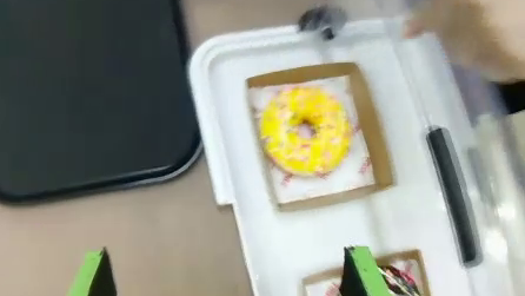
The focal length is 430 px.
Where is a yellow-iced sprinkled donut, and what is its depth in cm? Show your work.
Position in the image: (305, 125)
Edges: (260, 130), (351, 130)
Apparent size = 351 - 260 = 91 px
Real size ~ 9.2 cm
Distance from the camera = focal length * real size / apparent size = 430 * 9.2 / 91 = 43.5 cm
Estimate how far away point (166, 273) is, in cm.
39.5
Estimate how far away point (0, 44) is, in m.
0.450
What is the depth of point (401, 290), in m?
0.371
